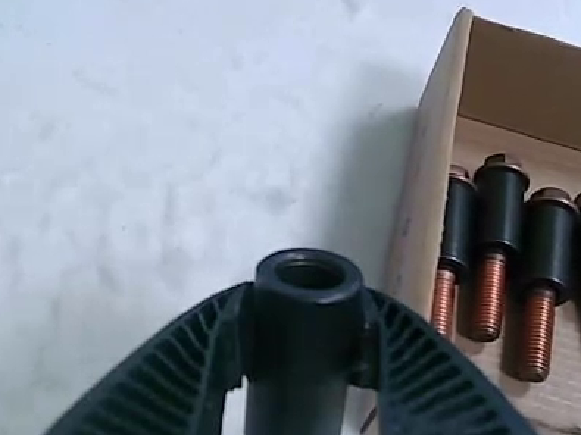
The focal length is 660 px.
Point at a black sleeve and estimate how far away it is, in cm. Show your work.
Position in the image: (297, 366)
Edge pixels: (240, 343), (354, 369)
Apparent size = sqrt((354 - 240)**2 + (369 - 343)**2) = 117 px
Physical size ~ 2.3 cm
Distance = focal length * physical size / apparent size = 660 * 2.3 / 117 = 13.0 cm
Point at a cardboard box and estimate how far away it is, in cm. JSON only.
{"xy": [433, 153], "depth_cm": 20.8}
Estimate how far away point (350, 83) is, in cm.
29.1
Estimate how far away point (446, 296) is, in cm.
21.9
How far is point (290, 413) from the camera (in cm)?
12.9
